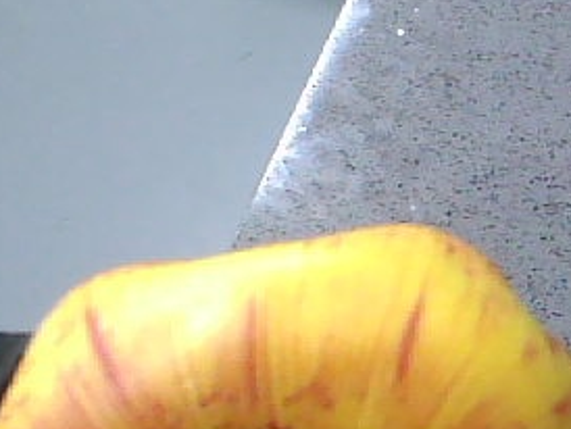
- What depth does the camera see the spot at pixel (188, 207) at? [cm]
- That's 163.4cm.
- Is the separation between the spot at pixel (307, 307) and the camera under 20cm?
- Yes.
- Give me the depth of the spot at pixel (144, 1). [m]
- It's 1.969m away.
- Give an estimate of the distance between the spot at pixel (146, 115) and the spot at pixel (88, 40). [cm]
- ~24.5cm
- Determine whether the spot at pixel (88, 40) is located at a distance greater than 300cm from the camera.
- No.
